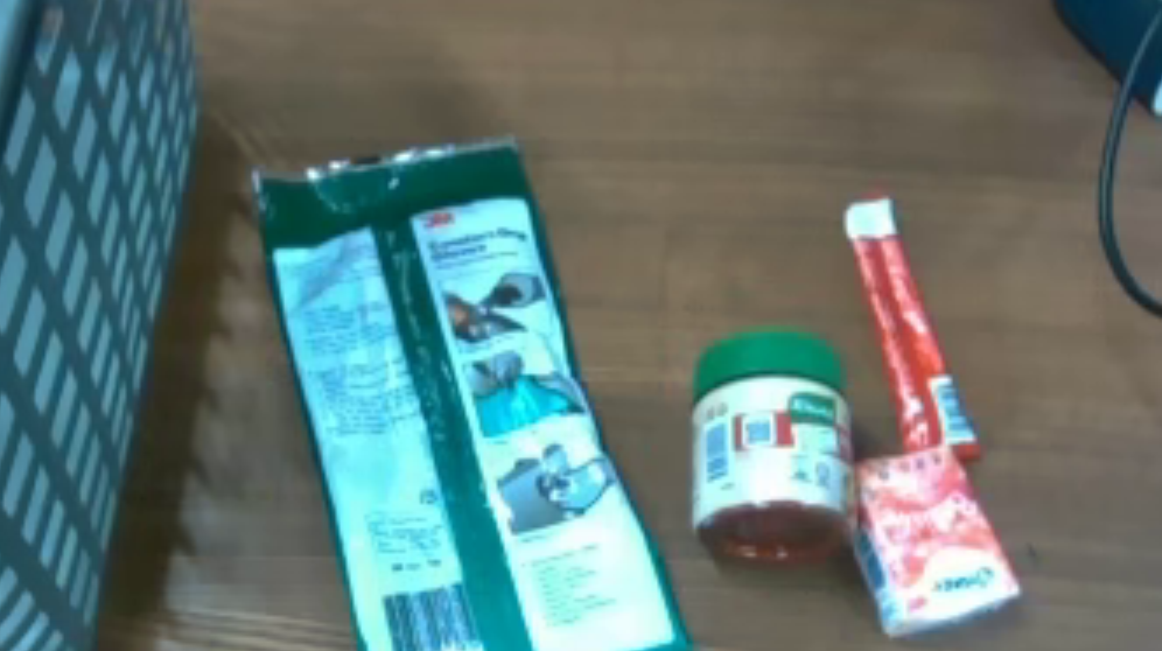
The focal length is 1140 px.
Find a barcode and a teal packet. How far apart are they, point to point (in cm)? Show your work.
Barcode: pixel (432, 621), depth: about 47.3 cm
Teal packet: pixel (502, 565), depth: about 48.6 cm
Offset across the image: about 3.7 cm
Depth offset = 48.6 - 47.3 = 1.3 cm
Distance = sqrt(offset across the image^2 + depth offset^2) = sqrt(3.7^2 + 1.3^2) = 3.9 cm
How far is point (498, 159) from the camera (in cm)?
58.9
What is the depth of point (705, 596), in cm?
49.9
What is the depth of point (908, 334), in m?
0.550
